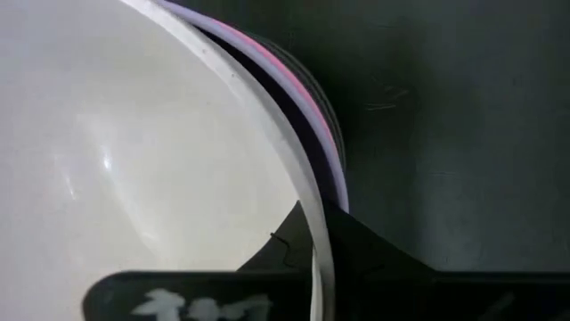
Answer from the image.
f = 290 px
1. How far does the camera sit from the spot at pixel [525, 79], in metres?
Approx. 0.164 m.
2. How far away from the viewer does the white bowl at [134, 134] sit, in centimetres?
Approx. 14.7 cm.
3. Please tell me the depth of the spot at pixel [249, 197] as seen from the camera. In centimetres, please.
Approx. 13.6 cm.
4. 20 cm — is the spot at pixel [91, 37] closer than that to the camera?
Yes.
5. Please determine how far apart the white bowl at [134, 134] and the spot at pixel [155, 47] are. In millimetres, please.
Approx. 51 mm.
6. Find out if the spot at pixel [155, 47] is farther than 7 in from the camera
No.
